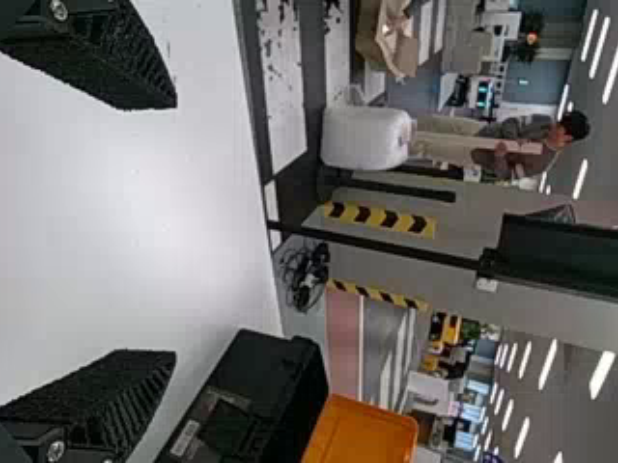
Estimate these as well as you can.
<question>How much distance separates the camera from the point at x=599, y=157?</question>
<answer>267.0 in</answer>
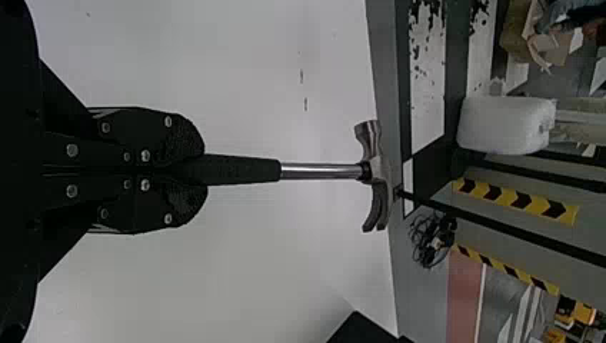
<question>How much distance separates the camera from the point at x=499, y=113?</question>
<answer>81.1 in</answer>
